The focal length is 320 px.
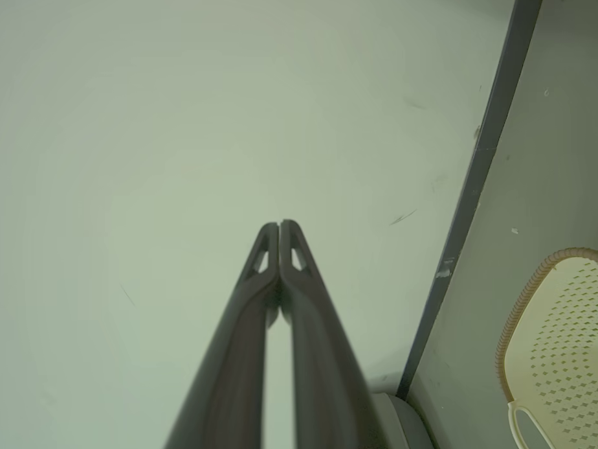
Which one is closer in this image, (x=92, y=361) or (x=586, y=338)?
(x=586, y=338)

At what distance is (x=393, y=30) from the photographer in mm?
493

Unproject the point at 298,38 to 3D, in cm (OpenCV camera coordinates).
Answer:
(0.0, -27.7, 46.9)

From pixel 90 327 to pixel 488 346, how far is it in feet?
2.816

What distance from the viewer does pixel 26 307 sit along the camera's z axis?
0.580 metres

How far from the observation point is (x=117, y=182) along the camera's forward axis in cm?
50.8

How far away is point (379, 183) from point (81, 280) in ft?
2.044

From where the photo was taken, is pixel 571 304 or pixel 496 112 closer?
pixel 571 304

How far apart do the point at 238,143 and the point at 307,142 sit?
0.409 ft

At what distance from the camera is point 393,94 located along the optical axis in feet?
1.846

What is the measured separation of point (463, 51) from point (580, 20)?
148 mm

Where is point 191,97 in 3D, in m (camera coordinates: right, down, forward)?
(-0.168, -0.200, 0.480)

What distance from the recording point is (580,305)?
18.39 inches

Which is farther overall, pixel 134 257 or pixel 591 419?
pixel 134 257

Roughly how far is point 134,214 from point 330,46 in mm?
427

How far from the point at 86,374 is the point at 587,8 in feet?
3.662

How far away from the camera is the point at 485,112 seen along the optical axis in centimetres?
62.4

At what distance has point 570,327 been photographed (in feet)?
1.606

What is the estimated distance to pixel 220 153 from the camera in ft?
1.766

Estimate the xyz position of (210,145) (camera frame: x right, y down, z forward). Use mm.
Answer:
(-149, -135, 526)

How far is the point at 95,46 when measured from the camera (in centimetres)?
40.5
